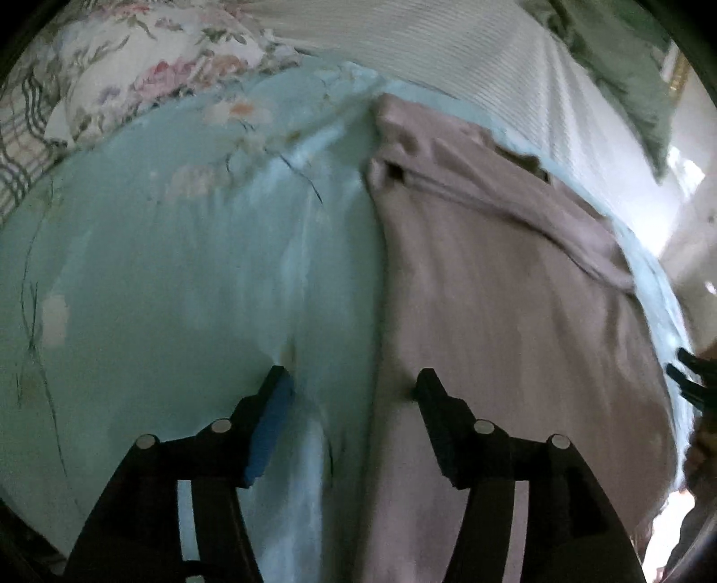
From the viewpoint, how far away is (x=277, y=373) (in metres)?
0.103

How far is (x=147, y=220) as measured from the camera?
136 millimetres

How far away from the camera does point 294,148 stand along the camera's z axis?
0.704ft

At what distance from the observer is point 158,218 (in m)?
0.139

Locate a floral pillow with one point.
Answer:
[148,67]

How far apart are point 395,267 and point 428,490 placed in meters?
0.125

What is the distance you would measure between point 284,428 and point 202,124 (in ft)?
0.931

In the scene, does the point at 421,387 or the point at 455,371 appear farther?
the point at 455,371

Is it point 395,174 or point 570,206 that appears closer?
point 395,174

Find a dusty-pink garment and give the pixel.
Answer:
[502,314]

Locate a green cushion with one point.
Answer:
(628,76)

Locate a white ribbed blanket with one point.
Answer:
[448, 50]

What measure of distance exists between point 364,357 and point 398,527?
0.271 ft

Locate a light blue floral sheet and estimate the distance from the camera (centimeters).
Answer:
[179, 278], 12.4 centimeters

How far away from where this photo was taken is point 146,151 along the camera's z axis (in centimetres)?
16.9

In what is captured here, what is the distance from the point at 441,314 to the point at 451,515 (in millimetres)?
110

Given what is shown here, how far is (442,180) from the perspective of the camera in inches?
8.91

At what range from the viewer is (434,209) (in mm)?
210

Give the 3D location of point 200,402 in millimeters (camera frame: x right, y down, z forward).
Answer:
(-63, 41, 97)

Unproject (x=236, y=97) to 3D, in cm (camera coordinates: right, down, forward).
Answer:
(-14.6, -25.5, 25.4)

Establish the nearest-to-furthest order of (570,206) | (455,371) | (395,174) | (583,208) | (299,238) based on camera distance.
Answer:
(455,371)
(299,238)
(395,174)
(570,206)
(583,208)

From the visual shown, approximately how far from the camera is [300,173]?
196 mm
